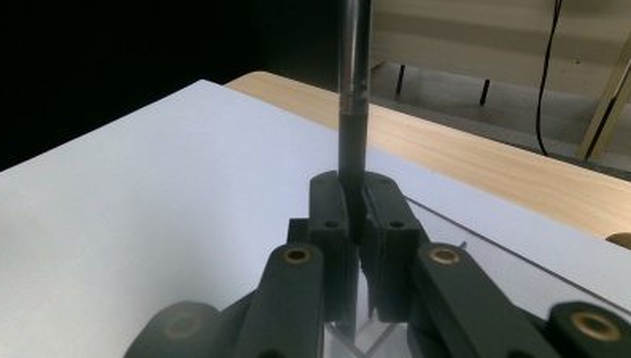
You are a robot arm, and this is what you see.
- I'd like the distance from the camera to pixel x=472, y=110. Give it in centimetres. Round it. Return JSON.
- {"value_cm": 154}
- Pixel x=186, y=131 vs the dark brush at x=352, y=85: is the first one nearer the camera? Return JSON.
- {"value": false}
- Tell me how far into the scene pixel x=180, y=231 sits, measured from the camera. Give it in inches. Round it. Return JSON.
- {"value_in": 11}
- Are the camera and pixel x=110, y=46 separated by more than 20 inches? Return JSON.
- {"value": true}
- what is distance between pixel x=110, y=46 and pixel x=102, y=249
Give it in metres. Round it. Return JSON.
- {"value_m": 0.58}
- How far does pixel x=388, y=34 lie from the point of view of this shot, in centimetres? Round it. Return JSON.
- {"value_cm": 143}
